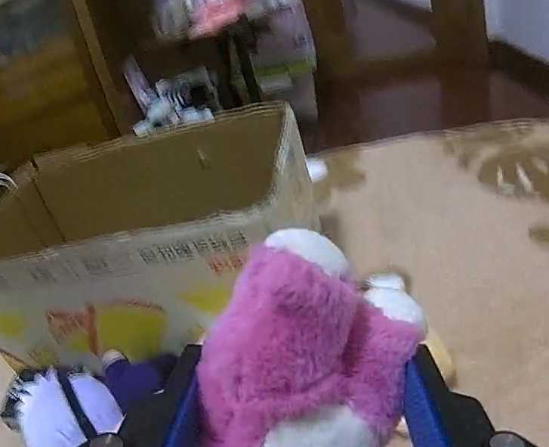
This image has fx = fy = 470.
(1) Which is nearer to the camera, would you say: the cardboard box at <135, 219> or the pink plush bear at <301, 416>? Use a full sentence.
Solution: Of the pink plush bear at <301, 416> and the cardboard box at <135, 219>, the one nearer the lens is the pink plush bear.
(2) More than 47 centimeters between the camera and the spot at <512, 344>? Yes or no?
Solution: No
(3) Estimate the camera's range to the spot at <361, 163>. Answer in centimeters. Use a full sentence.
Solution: The z-distance from the camera to the spot at <361, 163> is 44 centimeters.
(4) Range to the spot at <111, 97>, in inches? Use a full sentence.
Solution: Along the camera's viewing axis, the spot at <111, 97> is 53 inches out.
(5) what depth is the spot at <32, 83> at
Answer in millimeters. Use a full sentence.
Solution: Along the camera's viewing axis, the spot at <32, 83> is 1365 millimeters out.
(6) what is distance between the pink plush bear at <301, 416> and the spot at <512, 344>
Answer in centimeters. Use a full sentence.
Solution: The straight-line distance between the pink plush bear at <301, 416> and the spot at <512, 344> is 19 centimeters.
